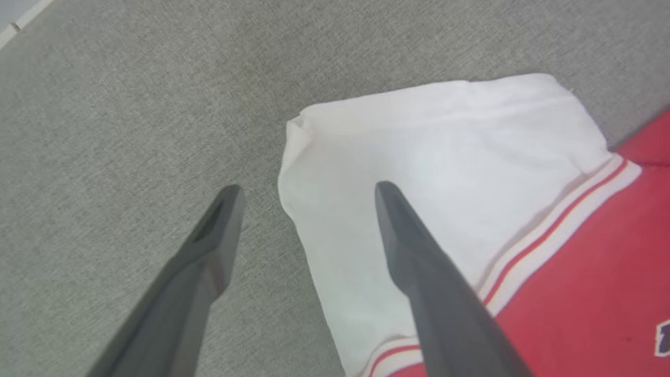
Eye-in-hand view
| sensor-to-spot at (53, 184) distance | 16.9 cm |
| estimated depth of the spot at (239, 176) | 16.5 cm |
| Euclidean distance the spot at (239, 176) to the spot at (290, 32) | 7.5 cm |
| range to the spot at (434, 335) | 6.6 cm |
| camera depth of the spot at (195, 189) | 16.6 cm |
